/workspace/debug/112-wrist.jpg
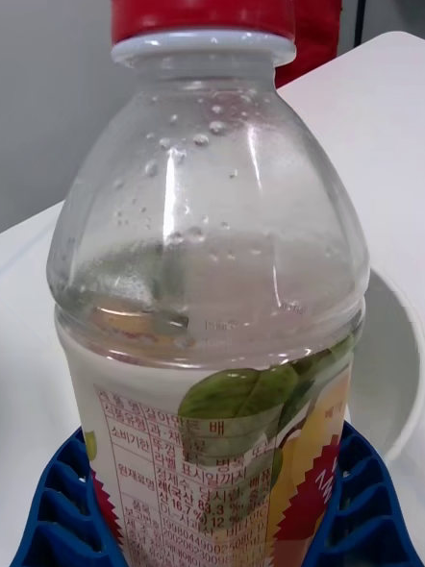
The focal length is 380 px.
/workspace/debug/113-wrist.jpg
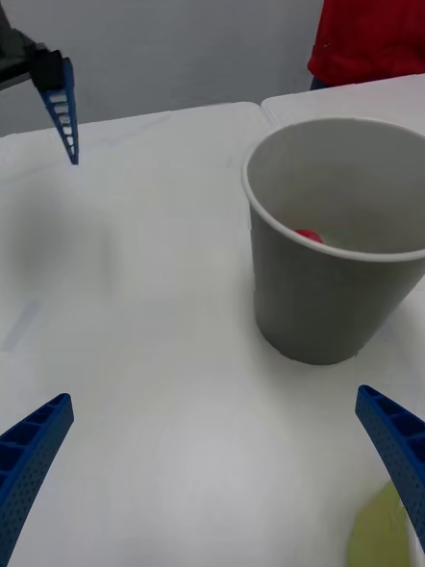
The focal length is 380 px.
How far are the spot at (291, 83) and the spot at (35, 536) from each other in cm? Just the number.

179.3

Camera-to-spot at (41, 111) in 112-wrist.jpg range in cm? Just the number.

130.8

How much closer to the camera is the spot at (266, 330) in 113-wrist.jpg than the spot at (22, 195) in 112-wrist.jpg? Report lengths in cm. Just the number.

98.1

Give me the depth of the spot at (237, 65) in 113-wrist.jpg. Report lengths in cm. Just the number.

154.9

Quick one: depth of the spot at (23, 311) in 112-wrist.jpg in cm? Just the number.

62.9

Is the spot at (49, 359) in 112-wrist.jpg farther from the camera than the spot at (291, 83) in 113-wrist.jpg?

No.

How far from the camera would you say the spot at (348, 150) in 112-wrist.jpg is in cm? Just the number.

68.4

